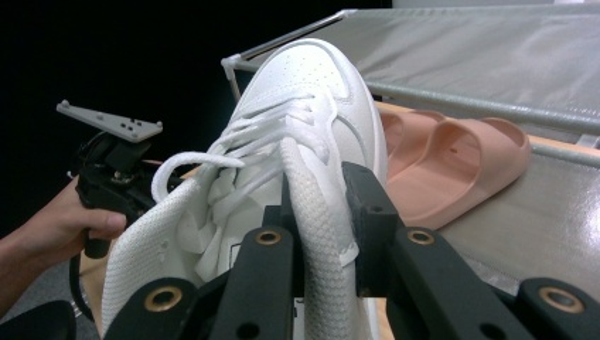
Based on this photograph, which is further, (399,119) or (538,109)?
(399,119)

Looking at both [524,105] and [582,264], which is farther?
[582,264]

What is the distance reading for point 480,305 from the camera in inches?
2.00

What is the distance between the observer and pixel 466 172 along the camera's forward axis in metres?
0.395

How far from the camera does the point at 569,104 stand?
0.195 metres

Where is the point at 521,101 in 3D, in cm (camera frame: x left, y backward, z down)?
(-15.0, -20.7, -4.6)

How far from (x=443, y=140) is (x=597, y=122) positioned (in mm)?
260

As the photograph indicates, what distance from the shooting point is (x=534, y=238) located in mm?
327

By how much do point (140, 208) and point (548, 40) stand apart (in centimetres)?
42.5

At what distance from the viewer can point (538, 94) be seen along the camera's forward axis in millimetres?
212

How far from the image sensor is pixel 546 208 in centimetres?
35.2

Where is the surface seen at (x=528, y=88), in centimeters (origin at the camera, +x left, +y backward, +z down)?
(-16.6, -22.2, -5.9)

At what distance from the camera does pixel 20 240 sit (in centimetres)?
29.9

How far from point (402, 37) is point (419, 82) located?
0.152 metres

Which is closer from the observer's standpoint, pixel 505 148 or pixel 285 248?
pixel 285 248

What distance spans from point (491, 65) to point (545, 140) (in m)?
0.264

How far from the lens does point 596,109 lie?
183 millimetres

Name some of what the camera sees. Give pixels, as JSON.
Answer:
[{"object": "sneaker", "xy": [304, 91]}]
